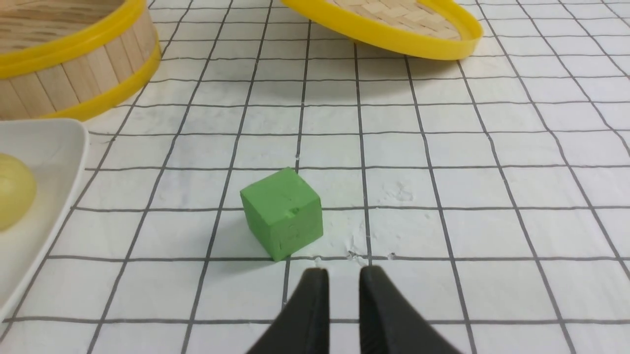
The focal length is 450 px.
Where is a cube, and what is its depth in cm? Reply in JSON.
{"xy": [281, 212], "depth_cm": 24.4}
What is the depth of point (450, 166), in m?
0.322
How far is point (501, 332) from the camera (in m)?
0.230
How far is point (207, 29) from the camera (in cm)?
49.2
